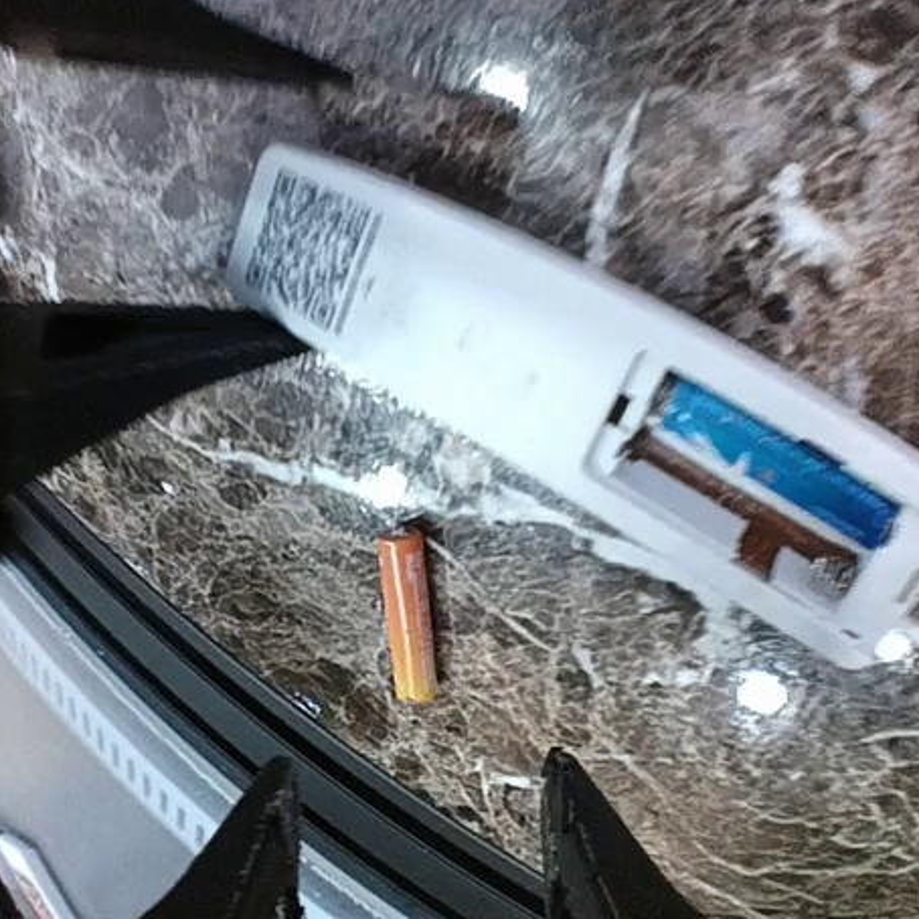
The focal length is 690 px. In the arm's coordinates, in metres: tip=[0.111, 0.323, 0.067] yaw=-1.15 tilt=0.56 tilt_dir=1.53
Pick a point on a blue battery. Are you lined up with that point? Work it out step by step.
Blue battery: at (786, 464)
Spot straight below the gripper: (558, 622)
Offset right in the image ≈ 0.043 m
Offset up in the image ≈ 0.045 m
Image right, in the arm's axes = (cos(yaw), sin(yaw)) = (cos(-1.15), sin(-1.15)) = (0.408, -0.913)
Image up, in the arm's axes = (-sin(yaw), cos(yaw)) = (0.913, 0.408)
Move = offset right · image right + offset up · image up = 0.043 · (0.408, -0.913) + 0.045 · (0.913, 0.408) = (0.059, -0.021) m
Goal = tip + move = (0.111, 0.323) + (0.059, -0.021) = (0.170, 0.302) m
Length of the move = √(0.059² + (-0.021)²) = 0.063 m
Lined up (within 0.02 m)? 0.063 ≥ 0.02, so no
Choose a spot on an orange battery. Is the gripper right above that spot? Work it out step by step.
Orange battery: at (403, 569)
Spot straight below the gripper: (558, 622)
Offset right in the image ≈ -0.036 m
Offset up in the image ≈ 0.007 m
Image right, in the arm's axes = (cos(yaw), sin(yaw)) = (cos(-1.15), sin(-1.15)) = (0.408, -0.913)
Image up, in the arm's axes = (-sin(yaw), cos(yaw)) = (0.913, 0.408)
Move = offset right · image right + offset up · image up = -0.036 · (0.408, -0.913) + 0.007 · (0.913, 0.408) = (-0.008, 0.036) m
Goal = tip + move = (0.111, 0.323) + (-0.008, 0.036) = (0.103, 0.359) m
Length of the move = √((-0.008)² + 0.036²) = 0.037 m
Lined up (within 0.02 m)? 0.037 ≥ 0.02, so no
